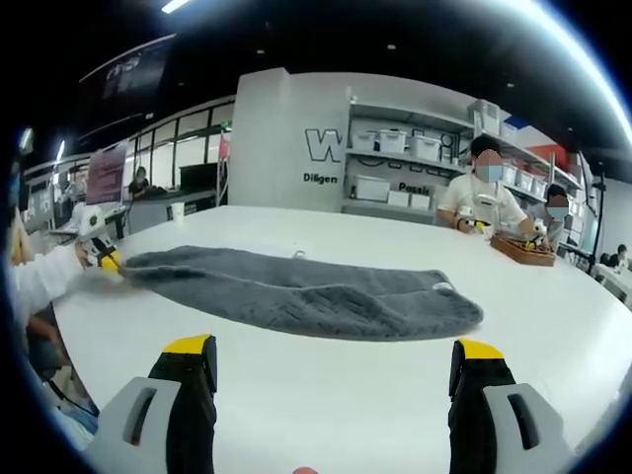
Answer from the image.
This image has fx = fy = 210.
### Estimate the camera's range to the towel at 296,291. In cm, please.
About 35.2 cm from the camera.

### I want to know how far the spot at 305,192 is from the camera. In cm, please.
281.5 cm.

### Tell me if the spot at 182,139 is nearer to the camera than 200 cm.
No.

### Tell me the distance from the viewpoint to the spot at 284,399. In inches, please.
Depth: 6.6 in.

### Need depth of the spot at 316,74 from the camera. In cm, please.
226.1 cm.

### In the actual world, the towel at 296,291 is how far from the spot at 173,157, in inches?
About 197.4 in.

